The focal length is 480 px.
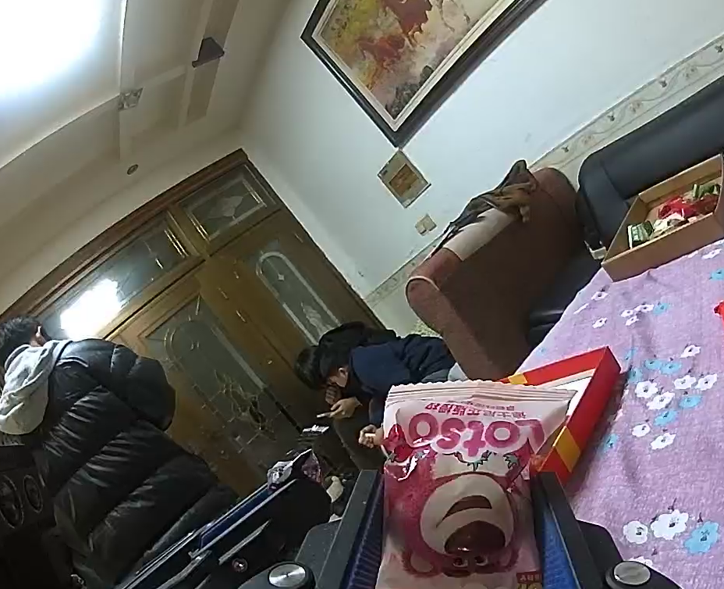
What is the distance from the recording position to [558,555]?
7.6cm

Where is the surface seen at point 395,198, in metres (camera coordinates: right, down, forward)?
(0.196, -0.610, 3.002)

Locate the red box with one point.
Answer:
(587, 380)

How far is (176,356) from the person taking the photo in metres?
3.080

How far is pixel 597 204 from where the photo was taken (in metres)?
1.727

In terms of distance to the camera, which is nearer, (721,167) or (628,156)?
(721,167)

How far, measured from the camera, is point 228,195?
3.640m

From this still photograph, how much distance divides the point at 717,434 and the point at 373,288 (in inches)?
136.09

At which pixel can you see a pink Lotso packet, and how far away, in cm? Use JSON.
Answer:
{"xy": [466, 509], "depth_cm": 9.7}

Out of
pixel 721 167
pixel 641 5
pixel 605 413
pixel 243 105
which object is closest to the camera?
pixel 605 413

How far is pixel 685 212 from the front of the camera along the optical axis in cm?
61.4

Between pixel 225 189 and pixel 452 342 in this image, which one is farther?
pixel 225 189

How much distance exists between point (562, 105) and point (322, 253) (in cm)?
227.6

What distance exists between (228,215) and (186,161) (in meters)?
0.601

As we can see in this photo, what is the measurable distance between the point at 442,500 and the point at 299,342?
340.5 centimetres

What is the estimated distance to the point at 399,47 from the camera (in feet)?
7.603

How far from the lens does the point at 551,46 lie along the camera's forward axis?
1766 mm

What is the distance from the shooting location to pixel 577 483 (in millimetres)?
320

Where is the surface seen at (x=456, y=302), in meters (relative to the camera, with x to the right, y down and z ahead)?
(0.314, 0.026, 1.592)
